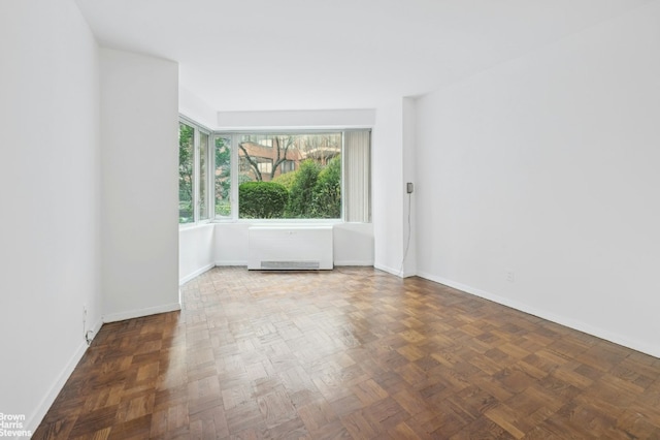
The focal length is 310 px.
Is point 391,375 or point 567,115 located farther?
point 567,115

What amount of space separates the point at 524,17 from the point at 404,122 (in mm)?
2062

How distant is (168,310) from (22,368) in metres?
1.67

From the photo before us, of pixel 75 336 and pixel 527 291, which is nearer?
pixel 75 336

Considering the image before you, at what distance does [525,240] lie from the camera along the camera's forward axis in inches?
122

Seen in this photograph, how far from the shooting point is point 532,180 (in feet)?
9.93

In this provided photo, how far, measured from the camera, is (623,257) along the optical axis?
2.42 meters

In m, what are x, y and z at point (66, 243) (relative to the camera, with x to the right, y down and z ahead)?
(-1.70, 0.15, 2.02)

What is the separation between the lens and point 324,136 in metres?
5.48

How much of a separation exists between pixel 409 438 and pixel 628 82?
2947 mm

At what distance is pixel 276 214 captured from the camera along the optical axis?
553 centimetres

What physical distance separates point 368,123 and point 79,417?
4719mm

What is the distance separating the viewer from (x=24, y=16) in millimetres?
1530

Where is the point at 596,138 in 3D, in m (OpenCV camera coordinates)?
(2.18, -0.66, 2.55)

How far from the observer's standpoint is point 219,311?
3154mm

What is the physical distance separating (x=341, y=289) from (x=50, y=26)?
11.1ft

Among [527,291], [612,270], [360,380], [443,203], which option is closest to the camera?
[360,380]

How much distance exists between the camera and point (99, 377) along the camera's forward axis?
198 cm

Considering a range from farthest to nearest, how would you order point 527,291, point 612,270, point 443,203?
1. point 443,203
2. point 527,291
3. point 612,270

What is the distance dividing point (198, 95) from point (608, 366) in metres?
5.05

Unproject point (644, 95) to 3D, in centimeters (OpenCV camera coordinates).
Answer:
(231, -91, 230)

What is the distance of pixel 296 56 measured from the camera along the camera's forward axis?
3.08m

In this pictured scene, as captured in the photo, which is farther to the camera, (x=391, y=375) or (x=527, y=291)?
(x=527, y=291)
